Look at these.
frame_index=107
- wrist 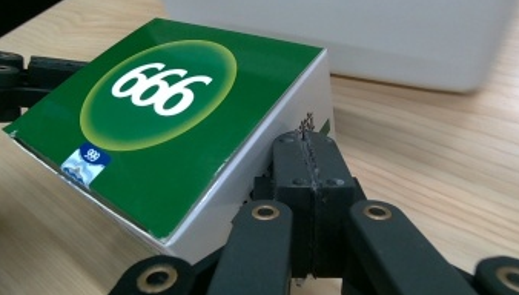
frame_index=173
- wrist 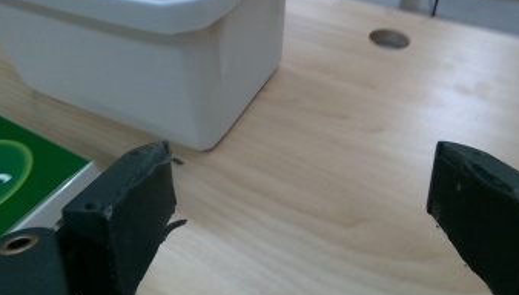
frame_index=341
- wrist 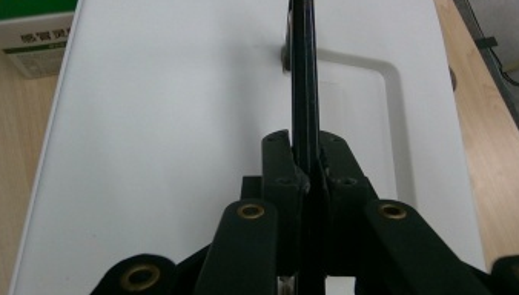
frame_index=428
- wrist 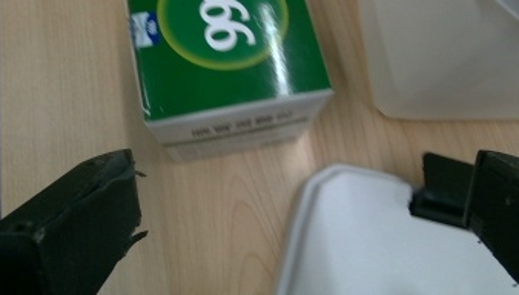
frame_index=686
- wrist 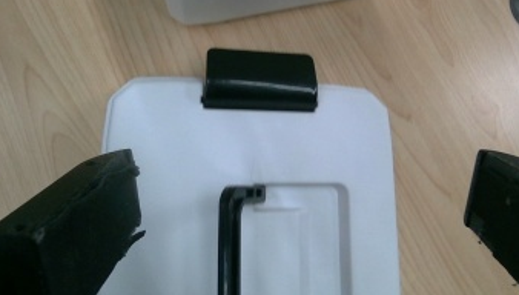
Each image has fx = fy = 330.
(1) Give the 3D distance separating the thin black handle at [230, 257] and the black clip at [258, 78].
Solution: 103 millimetres or so.
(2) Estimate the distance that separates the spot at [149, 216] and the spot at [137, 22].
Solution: Roughly 128 millimetres.
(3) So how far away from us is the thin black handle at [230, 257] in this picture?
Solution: Roughly 185 millimetres from the viewpoint.
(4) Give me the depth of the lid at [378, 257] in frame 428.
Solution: 193 millimetres.
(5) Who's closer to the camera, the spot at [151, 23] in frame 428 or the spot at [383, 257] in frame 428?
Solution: The spot at [151, 23] in frame 428 sits closer.
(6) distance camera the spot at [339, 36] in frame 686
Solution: Approximately 247 millimetres.
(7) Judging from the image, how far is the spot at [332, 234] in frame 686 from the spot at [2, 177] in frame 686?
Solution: I'd say 204 millimetres.
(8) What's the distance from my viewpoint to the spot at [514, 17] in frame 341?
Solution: I'd say 1495 millimetres.
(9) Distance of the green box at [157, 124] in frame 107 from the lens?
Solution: Around 113 millimetres.
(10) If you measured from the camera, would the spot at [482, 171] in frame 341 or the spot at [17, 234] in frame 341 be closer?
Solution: The spot at [17, 234] in frame 341, it seems.
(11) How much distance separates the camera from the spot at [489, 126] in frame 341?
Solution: I'd say 394 millimetres.
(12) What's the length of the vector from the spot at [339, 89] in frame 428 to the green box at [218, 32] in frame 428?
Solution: It comes to 108 millimetres.
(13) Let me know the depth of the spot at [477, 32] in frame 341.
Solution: Depth: 1402 millimetres.
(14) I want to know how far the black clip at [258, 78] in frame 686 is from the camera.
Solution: It's about 198 millimetres away.
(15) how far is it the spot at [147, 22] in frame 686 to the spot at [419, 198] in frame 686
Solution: They're about 230 millimetres apart.
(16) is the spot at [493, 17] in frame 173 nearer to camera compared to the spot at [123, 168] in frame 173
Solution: no
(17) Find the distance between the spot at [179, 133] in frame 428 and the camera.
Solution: Roughly 143 millimetres.
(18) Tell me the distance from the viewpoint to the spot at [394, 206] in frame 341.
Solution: That's 72 millimetres.
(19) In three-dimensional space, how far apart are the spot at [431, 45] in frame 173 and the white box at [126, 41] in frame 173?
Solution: approx 345 millimetres
